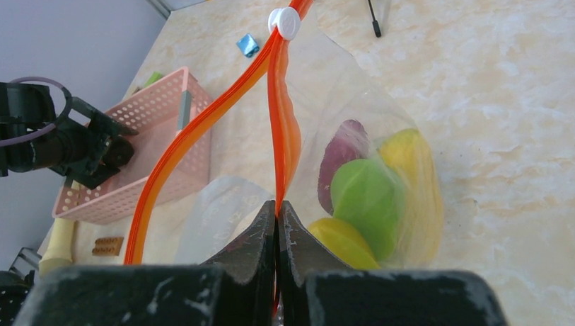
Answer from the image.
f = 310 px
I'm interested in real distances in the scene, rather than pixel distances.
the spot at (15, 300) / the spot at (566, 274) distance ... 62.5 centimetres
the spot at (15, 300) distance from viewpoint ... 40.8 centimetres
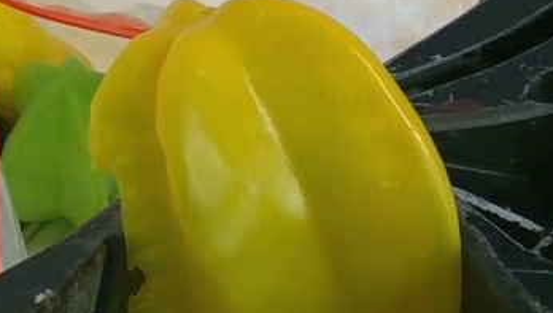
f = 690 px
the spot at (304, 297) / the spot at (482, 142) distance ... 7.8 centimetres
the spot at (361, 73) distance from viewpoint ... 10.4 centimetres
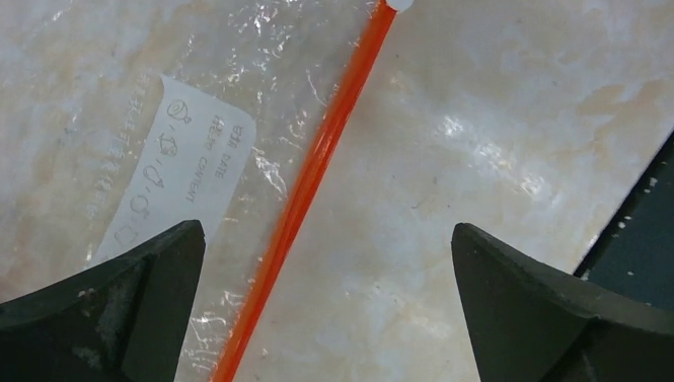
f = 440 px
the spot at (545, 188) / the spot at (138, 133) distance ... 22.1 centimetres
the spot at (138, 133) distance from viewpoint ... 22.4 centimetres
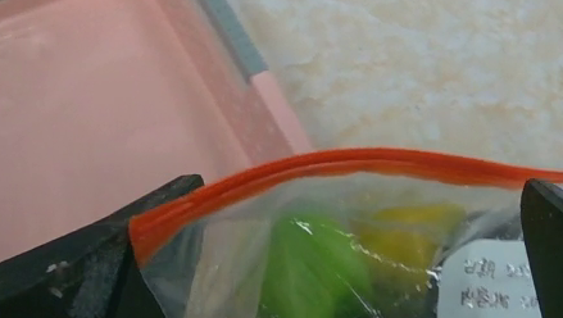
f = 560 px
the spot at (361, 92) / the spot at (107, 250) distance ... 31.4 centimetres
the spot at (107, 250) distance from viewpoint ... 10.1 centimetres
